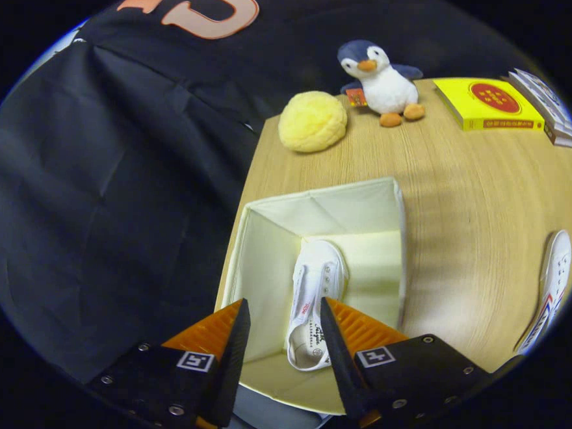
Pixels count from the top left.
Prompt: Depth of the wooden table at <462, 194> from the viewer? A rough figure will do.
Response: 26 cm

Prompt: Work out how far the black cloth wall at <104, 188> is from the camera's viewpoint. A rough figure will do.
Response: 59 cm

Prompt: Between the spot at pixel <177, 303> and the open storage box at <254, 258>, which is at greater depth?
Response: The spot at pixel <177, 303>

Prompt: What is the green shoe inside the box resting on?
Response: The shoe inside the box is white, not green, and it is resting on the bottom of the box.

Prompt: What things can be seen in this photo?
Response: There is a penguin toy, a fluffy yellow ball, a yellow book-like item, a cream box, white shoes, a wooden table, black cloth and a gripper.

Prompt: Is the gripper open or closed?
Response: The gripper is open, with a gap between its two fingers.

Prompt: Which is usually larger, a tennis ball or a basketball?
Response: A basketball is larger than a tennis ball.

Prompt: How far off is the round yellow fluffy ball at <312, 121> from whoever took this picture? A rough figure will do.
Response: 39 cm

